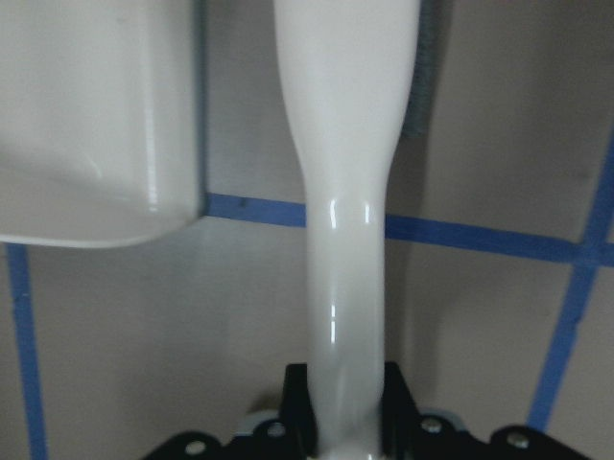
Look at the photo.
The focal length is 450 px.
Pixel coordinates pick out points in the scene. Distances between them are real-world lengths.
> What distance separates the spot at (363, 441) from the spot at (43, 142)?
approximately 16.2 cm
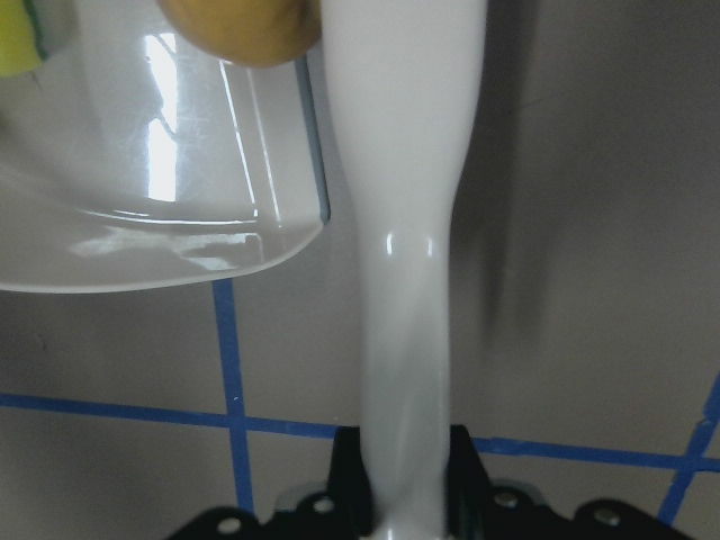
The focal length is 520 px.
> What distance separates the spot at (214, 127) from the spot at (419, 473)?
approximately 15.1 cm
